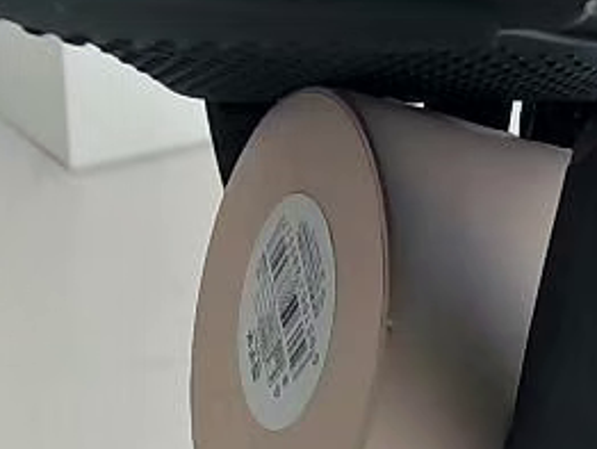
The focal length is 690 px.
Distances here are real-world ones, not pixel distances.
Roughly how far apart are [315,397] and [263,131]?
0.144ft

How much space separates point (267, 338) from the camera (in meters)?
0.102

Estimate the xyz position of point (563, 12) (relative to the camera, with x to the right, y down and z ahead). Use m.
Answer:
(0.024, -0.019, 0.059)

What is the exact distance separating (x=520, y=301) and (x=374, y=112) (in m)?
0.031

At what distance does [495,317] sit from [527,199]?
19mm

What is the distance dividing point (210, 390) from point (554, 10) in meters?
0.083

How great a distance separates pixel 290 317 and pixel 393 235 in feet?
0.076

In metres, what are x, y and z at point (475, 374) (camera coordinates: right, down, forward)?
(0.021, 0.018, 0.080)

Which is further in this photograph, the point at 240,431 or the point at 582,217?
the point at 240,431

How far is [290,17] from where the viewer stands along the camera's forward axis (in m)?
0.064

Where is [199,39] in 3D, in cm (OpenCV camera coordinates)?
(-0.9, -1.8, 7.2)

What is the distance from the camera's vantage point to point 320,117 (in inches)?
3.83

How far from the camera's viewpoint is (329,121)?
0.311 feet

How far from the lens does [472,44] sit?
0.067 meters

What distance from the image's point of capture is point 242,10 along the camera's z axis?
0.064 meters

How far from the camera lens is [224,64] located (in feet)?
0.298

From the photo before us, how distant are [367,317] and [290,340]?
0.74 inches

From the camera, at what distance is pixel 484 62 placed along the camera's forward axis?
0.086 m

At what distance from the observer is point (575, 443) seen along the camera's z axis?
2.63 inches
